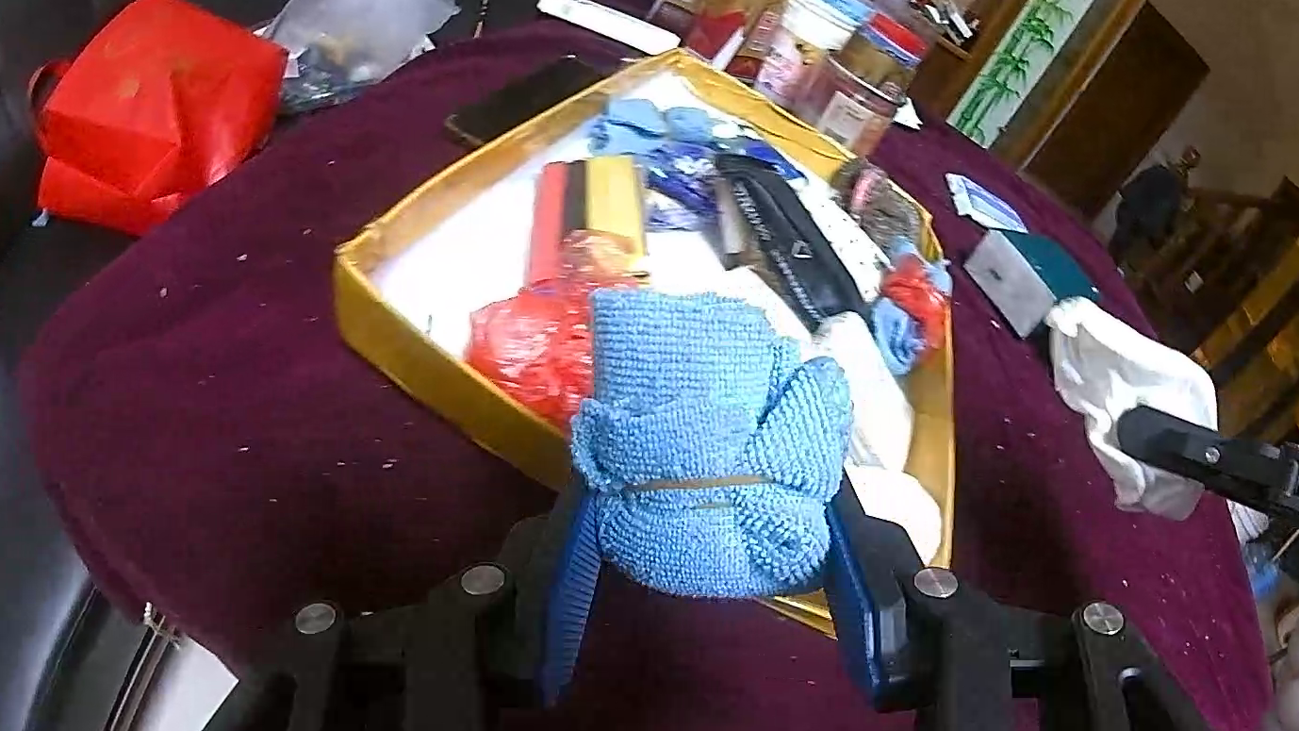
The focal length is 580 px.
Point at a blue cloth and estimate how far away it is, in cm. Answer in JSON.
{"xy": [701, 393], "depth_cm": 9.8}
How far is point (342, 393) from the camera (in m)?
0.168
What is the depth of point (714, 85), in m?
0.397
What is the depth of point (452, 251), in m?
0.223
